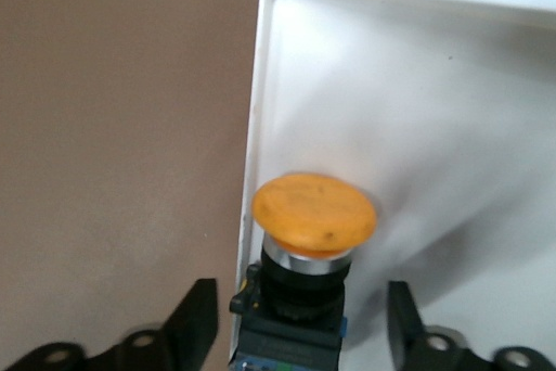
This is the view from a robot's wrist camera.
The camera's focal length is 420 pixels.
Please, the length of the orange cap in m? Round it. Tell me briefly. I make the orange cap about 0.04 meters.
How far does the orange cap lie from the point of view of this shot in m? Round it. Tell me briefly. 0.13 meters from the camera.
